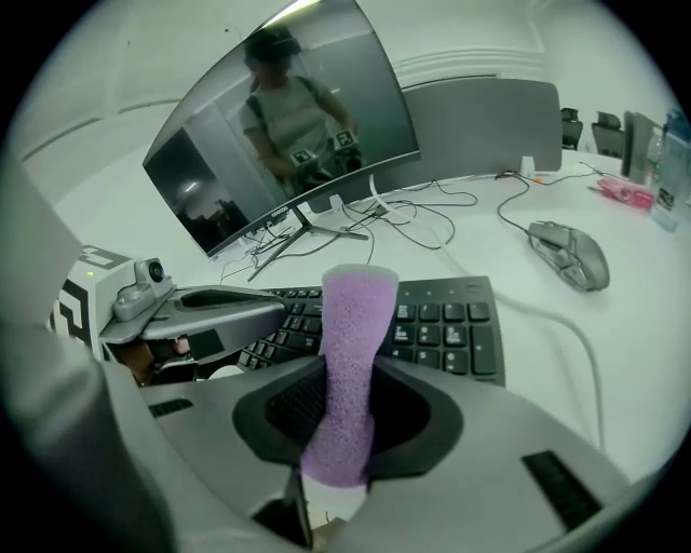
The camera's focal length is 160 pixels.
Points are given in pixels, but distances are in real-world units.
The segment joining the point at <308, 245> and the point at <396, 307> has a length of 313 millimetres.
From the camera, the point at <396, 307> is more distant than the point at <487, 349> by 52 millimetres.
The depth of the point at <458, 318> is 108 millimetres.
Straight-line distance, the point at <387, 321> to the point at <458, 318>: 58 millimetres.
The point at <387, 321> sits 104 millimetres from the camera.
